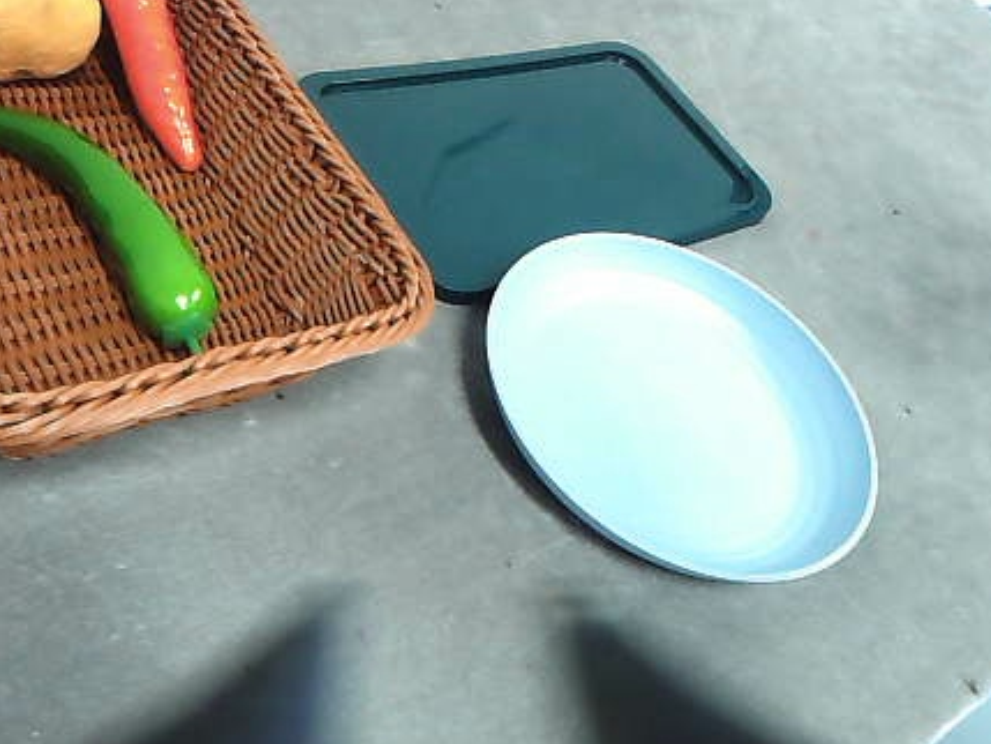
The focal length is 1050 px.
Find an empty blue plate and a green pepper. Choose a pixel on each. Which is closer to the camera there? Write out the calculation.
Empty blue plate: at (677, 405), depth ≈ 51.5 cm
Green pepper: at (91, 204), depth ≈ 41.6 cm
Comparison: 41.6 < 51.5
Answer: green pepper
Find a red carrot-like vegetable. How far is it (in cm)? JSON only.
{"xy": [137, 10], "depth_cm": 46.7}
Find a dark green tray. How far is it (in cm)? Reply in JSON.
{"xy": [539, 151], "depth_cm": 60.0}
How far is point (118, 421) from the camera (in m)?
0.337
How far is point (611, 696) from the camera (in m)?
0.098
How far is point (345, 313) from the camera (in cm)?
43.0
